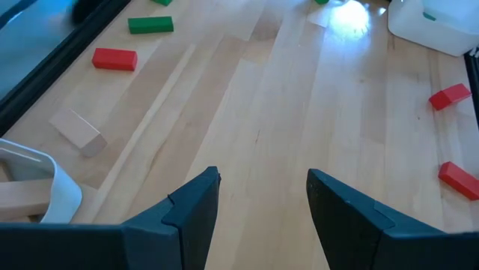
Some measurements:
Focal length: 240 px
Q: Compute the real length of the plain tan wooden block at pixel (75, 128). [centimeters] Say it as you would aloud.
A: seven centimetres
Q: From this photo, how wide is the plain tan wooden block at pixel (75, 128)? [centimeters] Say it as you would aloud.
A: three centimetres
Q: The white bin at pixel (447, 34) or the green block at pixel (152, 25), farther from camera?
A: the white bin
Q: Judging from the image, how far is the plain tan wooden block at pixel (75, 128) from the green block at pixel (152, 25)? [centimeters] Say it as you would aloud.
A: twenty-three centimetres
